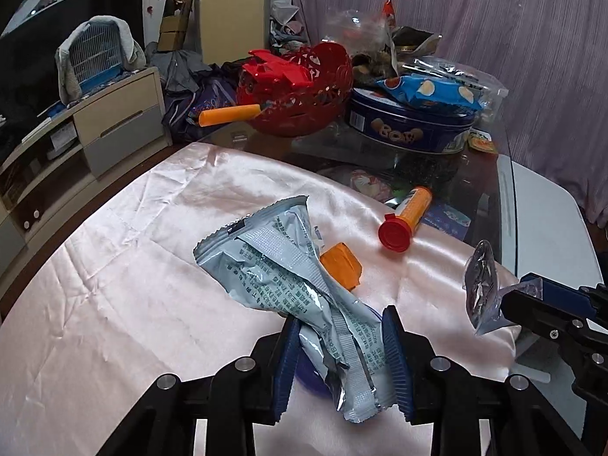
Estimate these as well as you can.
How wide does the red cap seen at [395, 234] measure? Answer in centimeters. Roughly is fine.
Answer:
Around 3 cm
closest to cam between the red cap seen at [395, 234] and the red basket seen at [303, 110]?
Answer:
The red cap
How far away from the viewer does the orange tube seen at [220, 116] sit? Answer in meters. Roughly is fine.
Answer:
Around 0.30 m
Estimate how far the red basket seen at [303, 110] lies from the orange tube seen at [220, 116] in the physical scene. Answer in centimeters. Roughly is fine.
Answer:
Around 12 cm
